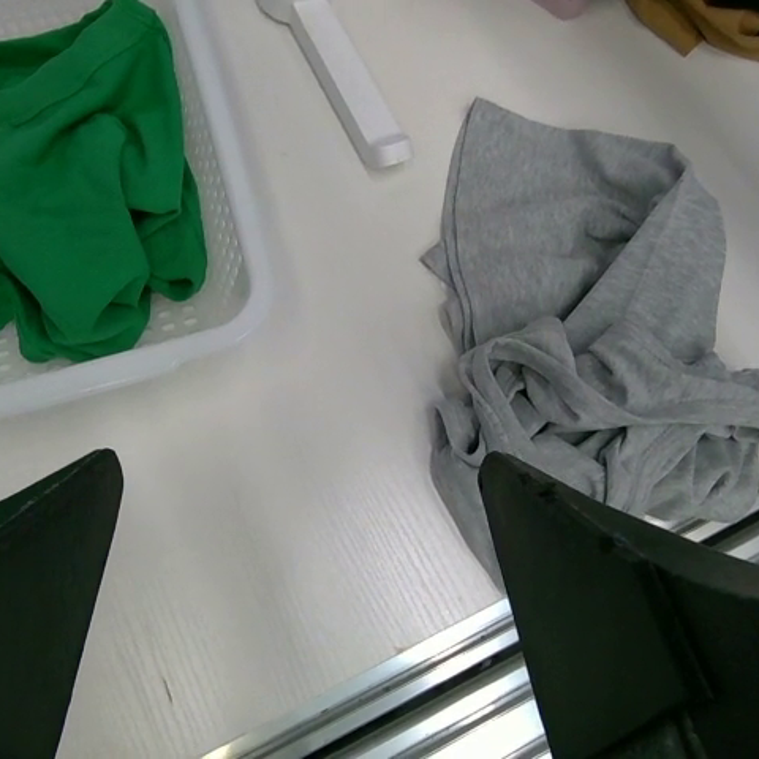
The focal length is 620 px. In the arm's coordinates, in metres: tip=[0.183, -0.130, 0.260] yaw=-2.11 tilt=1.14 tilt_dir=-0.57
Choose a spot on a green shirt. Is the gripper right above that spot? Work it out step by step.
Green shirt: at (29, 176)
Spot straight below the gripper: (286, 522)
Gap right in the image ≈ -0.156 m
Gap up in the image ≈ 0.192 m
Image right, in the arm's axes = (cos(yaw), sin(yaw)) = (cos(-2.11), sin(-2.11)) = (-0.513, -0.858)
Image up, in the arm's axes = (-sin(yaw), cos(yaw)) = (0.858, -0.513)
Move = gap right · image right + gap up · image up = -0.156 · (-0.513, -0.858) + 0.192 · (0.858, -0.513) = (0.245, 0.035) m
Goal = tip + move = (0.183, -0.130) + (0.245, 0.035) = (0.428, -0.095) m
Distance to move = √(0.245² + 0.035²) = 0.247 m
Lined up (within 0.02 m)? 0.247 ≥ 0.02, so no
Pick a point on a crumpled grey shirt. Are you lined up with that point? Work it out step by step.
Crumpled grey shirt: at (596, 317)
Spot straight below the gripper: (286, 522)
Gap right in the image ≈ 0.202 m
Gap up in the image ≈ 0.134 m
Image right, in the arm's axes = (cos(yaw), sin(yaw)) = (cos(-2.11), sin(-2.11)) = (-0.513, -0.858)
Image up, in the arm's axes = (-sin(yaw), cos(yaw)) = (0.858, -0.513)
Move = gap right · image right + gap up · image up = 0.202 · (-0.513, -0.858) + 0.134 · (0.858, -0.513) = (0.011, -0.242) m
Goal = tip + move = (0.183, -0.130) + (0.011, -0.242) = (0.194, -0.372) m
Distance to move = √(0.011² + (-0.242)²) = 0.242 m
Lined up (within 0.02 m)? 0.242 ≥ 0.02, so no
